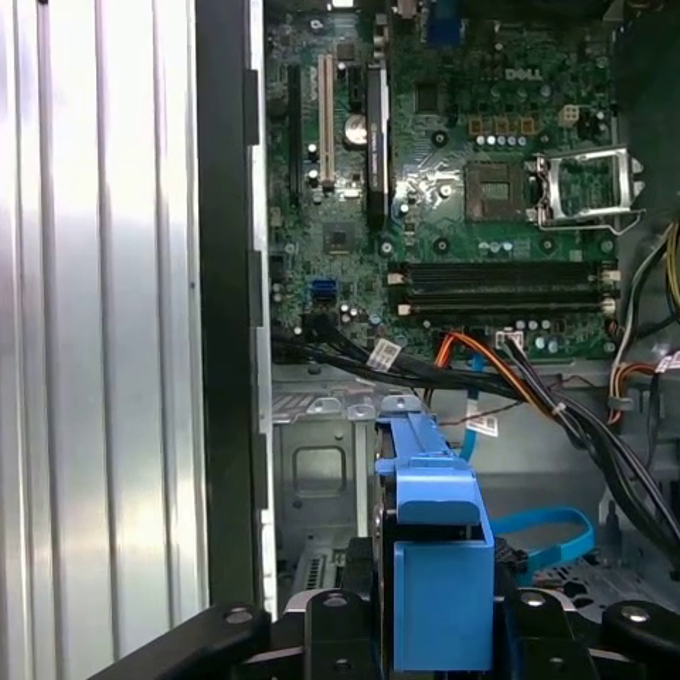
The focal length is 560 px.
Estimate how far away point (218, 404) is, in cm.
22.7
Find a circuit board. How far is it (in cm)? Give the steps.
Location: (405, 237)
Edge pixels: (438, 341), (444, 30)
Size in pixels = √((444 - 438)² + (341 - 30)²) = 311 px
Physical size ≈ 21.5 cm
Depth = focal length × physical size / size in pixels = 560 × 21.5 / 311 = 38.7 cm
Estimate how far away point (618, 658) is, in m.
0.104
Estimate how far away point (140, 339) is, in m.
0.398
